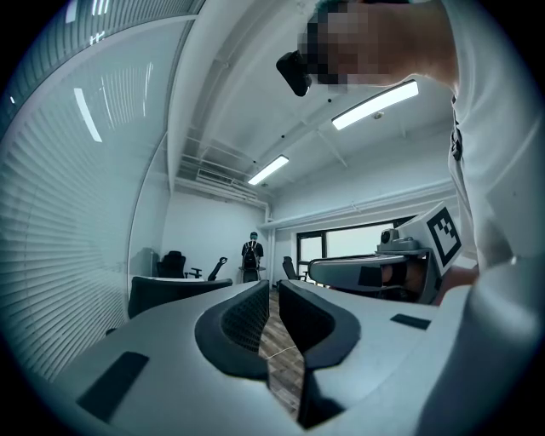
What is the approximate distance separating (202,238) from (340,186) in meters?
3.656

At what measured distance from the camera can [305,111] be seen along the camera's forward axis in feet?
6.036

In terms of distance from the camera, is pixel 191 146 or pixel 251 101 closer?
pixel 251 101

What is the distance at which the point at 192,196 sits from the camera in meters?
3.133

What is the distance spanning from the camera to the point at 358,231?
8.746 ft

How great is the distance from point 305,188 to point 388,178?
2062 millimetres

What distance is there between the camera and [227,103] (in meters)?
1.749

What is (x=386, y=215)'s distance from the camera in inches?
85.04

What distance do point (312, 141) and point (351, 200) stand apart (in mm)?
1519

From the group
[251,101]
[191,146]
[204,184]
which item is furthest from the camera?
[204,184]

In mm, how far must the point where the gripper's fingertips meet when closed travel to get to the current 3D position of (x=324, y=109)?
2675

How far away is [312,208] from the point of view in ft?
10.699

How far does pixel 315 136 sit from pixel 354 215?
1.892m

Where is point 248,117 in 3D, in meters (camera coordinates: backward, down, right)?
(-2.029, -1.860, -0.463)

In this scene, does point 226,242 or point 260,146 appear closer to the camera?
point 260,146

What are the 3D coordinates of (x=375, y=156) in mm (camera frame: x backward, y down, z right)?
(-2208, -1331, 2219)

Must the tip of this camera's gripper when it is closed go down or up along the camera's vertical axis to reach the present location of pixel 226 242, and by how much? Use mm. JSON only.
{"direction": "down", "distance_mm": 647}

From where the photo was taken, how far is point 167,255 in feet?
7.623

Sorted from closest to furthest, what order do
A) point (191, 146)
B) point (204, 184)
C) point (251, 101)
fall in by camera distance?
point (251, 101), point (191, 146), point (204, 184)

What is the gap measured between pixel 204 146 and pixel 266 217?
8.793 ft

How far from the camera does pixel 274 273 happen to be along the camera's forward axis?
388.8cm

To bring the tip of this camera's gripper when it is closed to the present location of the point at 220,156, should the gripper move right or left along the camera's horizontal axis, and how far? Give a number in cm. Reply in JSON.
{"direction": "left", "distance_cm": 134.6}

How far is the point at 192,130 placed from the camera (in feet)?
7.171

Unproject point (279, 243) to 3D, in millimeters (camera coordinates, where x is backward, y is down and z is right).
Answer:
(-3999, 846, 211)

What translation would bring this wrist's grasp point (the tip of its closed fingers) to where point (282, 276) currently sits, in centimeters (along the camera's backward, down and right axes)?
(-356.8, 173.8, 27.1)

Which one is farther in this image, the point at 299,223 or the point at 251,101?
the point at 299,223

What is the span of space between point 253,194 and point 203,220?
1.667 meters
